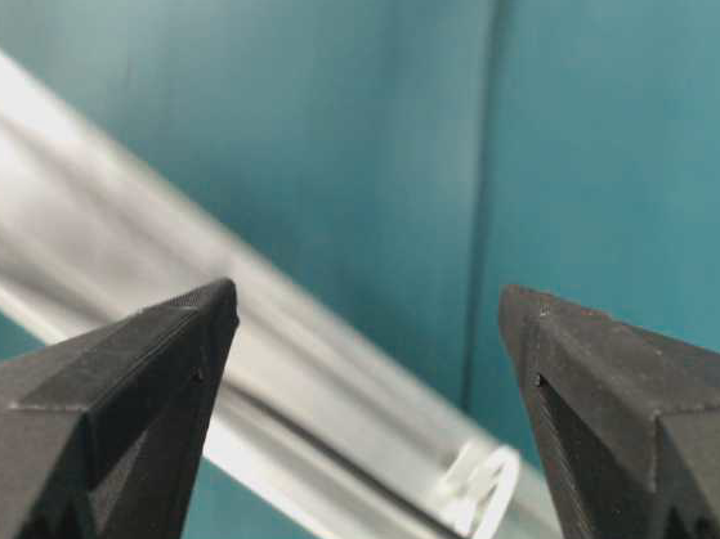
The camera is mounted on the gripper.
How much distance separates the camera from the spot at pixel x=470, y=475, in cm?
Roughly 28.9 centimeters.
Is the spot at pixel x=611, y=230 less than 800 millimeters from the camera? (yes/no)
Yes.
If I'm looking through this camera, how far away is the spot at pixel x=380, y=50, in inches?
Roughly 13.0 inches.
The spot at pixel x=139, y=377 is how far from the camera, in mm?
Roughly 99 millimeters.
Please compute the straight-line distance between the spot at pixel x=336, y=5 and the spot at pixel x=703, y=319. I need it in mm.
Roughly 195 millimeters.
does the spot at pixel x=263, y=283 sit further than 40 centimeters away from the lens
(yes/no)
No.
